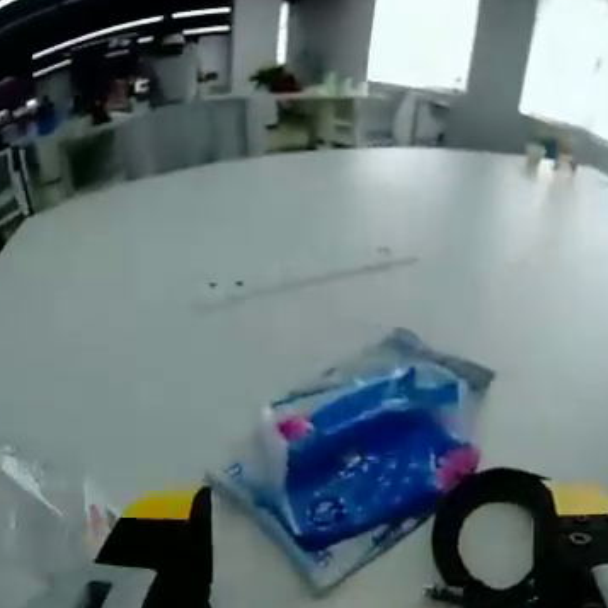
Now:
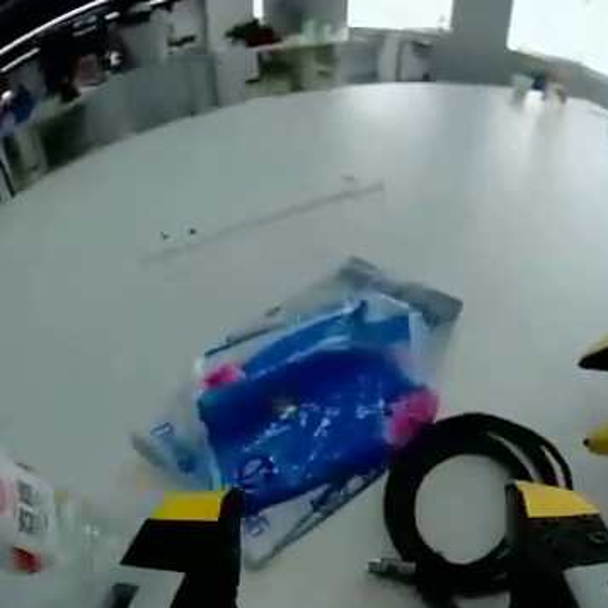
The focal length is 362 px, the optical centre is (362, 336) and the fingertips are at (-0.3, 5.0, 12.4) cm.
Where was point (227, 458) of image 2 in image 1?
[300, 499]
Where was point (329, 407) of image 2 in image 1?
[388, 459]
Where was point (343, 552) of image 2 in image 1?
[399, 581]
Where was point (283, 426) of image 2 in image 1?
[349, 474]
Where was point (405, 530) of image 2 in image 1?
[451, 562]
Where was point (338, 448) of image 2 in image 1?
[397, 494]
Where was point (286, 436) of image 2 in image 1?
[352, 482]
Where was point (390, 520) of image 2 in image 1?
[437, 553]
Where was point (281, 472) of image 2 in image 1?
[349, 512]
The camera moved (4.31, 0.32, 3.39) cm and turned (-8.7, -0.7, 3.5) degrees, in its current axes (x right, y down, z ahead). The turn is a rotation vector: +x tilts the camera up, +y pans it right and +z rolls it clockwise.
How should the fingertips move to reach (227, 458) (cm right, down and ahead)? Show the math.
Match in image 1: (300, 499)
Lens distortion: too large to triangulate
Estimated depth ≈ 17.5 cm
Right of the camera ≈ -7.2 cm
Down from the camera ≈ 6.5 cm
Offset = (right, down, depth) - fingertips = (-7.2, 6.5, 17.5) - (-0.3, 5.0, 12.4) = (-6.9, 1.5, 5.1) cm
If I closed now, would that point be between the fingertips? no
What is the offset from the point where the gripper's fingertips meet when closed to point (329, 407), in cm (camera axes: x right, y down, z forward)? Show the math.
Match in image 1: (388, 459)
Lens distortion: small
With the camera's turn undone = (388, 459) rotated by (8.7, 0.7, -3.5) degrees = (397, 399)
Shift in x = 397 - 329 = 68 px
Pixels from centre = 397 - 362 = 35 px
Depth = (focal length * move right - pixels from centre * move ahead) / shift = (362 * 4.31 - 35 * 3.39) / 68 = (1560.22 - 118.65) / 68 = 1441.57 / 68 = 21.2 cm
Right of the camera = (x - centre x) * depth / focal length = (329 - 362) * 21.2 / 362 = -1.9 cm
Down from the camera = (y - centre y) * depth / focal length = (407 - 336) * 21.2 / 362 = 4.2 cm
Offset = (right, down, depth) - fingertips = (-1.9, 4.2, 21.2) - (-0.3, 5.0, 12.4) = (-1.6, -0.8, 8.8) cm
If I closed now, would that point be between the fingertips? no
